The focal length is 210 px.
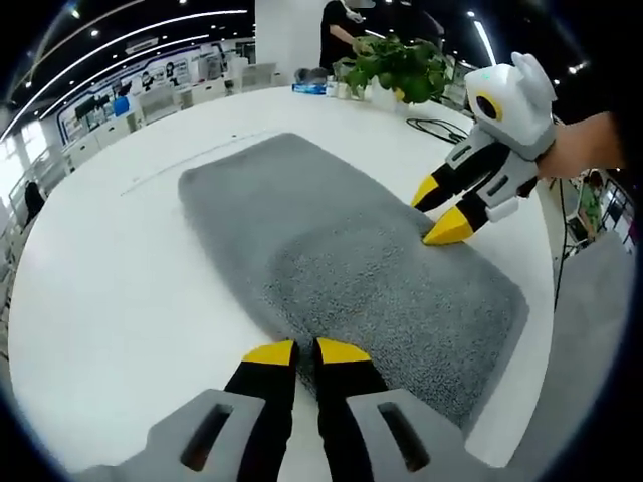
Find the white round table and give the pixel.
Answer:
[121, 271]

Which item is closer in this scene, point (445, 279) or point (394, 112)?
point (445, 279)

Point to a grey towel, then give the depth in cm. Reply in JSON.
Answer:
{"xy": [342, 251], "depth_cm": 15.5}

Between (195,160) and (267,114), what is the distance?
10.47 inches

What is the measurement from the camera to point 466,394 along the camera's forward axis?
85mm

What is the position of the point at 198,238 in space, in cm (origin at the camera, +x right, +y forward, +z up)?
(-10.9, 17.9, 0.6)

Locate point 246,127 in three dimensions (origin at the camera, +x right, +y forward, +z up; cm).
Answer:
(-14.7, 39.5, 25.6)

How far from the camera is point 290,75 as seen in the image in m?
2.118

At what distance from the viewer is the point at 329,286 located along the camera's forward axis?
0.137 m

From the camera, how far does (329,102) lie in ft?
1.917

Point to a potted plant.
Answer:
(397, 65)

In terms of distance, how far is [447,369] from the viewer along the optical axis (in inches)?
3.88

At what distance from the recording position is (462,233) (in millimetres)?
152

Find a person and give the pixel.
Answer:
(347, 30)

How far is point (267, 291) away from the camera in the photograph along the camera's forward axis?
0.432 feet

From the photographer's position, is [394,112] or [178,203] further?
[394,112]

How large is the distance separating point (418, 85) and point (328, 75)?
0.357 meters

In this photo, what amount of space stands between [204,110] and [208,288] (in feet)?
2.353

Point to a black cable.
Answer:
(442, 125)

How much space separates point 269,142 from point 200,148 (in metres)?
0.170

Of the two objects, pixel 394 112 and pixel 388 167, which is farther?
pixel 394 112

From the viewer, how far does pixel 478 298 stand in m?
0.130
